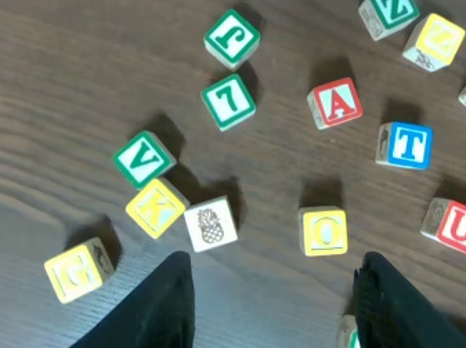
- how wide would u say the pineapple-picture cube located at x=210, y=229 is
a. 0.2 in
b. 0.4 in
c. 0.7 in
d. 1.3 in
- d.
- What depth would a depth sensor at the camera report for the yellow-faced cube located at x=321, y=223?
a. 6.8 in
b. 40.7 in
c. 12.3 in
d. 22.4 in
- c.
- How wide do my fingers need to spread to hold the yellow-faced cube located at x=321, y=223?
a. 2.3 in
b. 1.3 in
c. 4.2 in
- b.
- How wide do my fingers need to spread to hold the yellow cube located at x=439, y=36?
a. 0.8 in
b. 1.4 in
- b.
- How far apart, point to point, are the yellow cube located at x=439, y=36 and the yellow-faced cube located at x=321, y=223?
a. 6.3 in
b. 9.5 in
c. 4.2 in
- a.
